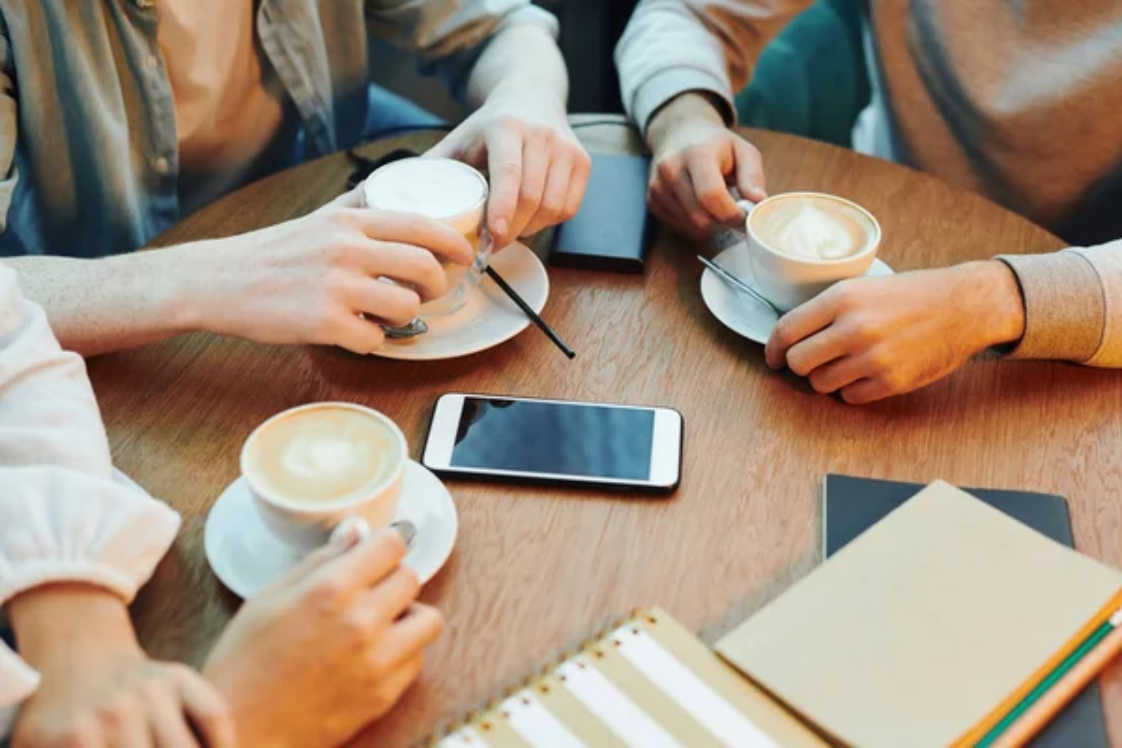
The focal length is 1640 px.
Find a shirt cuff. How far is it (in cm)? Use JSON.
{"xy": [1059, 305], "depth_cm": 100.3}
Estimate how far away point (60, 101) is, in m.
1.170
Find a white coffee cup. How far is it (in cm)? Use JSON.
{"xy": [324, 470], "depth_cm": 85.0}
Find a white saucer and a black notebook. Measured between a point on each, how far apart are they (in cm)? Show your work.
White saucer: pixel (275, 558), depth: about 87.3 cm
Black notebook: pixel (608, 219), depth: about 113.4 cm
Difference across the image: about 27.6 cm
Depth difference = 113.4 - 87.3 = 26.1 cm
Straight-line distance = sqrt(difference across the image^2 + depth difference^2) = sqrt(27.6^2 + 26.1^2) = 38.0 cm
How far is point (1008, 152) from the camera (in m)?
1.339
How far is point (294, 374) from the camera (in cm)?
100.8
